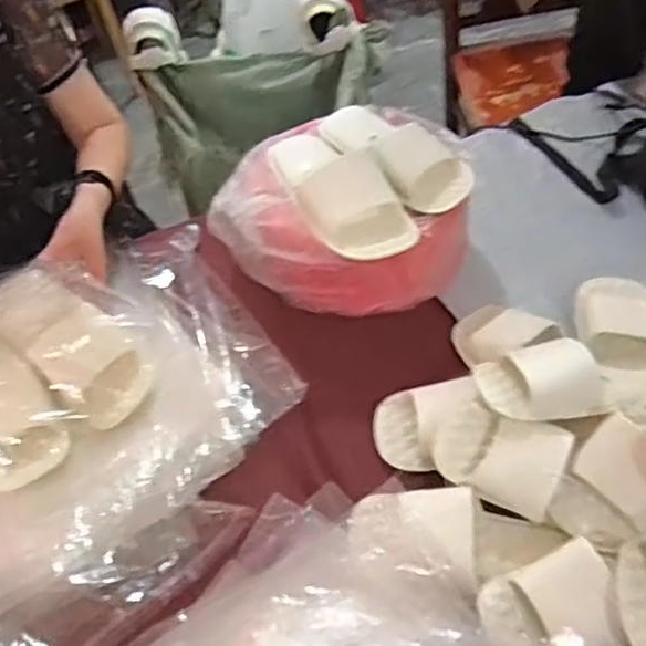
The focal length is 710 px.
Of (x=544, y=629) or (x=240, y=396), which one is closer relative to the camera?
(x=544, y=629)

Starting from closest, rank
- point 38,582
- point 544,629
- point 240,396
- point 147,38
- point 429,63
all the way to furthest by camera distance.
point 544,629 < point 38,582 < point 240,396 < point 147,38 < point 429,63

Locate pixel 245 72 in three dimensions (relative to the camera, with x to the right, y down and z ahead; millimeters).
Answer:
(-146, -468, 1316)

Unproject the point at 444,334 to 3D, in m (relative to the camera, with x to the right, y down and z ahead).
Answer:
(0.146, 0.014, 0.849)

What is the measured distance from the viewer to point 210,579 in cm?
67.4

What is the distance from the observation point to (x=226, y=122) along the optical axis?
1.360 metres

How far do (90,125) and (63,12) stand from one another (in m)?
1.681

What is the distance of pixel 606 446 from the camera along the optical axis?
0.655 meters

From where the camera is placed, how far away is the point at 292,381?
785 mm

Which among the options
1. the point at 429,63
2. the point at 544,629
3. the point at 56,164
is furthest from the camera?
the point at 429,63

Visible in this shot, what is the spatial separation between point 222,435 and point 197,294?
0.232 meters

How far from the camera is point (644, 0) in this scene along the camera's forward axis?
0.957m

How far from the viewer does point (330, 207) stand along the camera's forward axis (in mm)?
790

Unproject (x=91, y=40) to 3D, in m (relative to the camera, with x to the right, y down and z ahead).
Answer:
(-0.769, -0.938, 2.344)

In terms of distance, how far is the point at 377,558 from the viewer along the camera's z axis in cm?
65.0

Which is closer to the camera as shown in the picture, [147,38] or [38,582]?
[38,582]

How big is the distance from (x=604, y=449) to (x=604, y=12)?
2.352ft

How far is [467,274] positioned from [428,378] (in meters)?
0.188

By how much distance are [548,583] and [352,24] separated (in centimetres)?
104.6

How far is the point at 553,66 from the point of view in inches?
57.92

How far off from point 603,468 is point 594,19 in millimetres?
743

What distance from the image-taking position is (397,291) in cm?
82.3
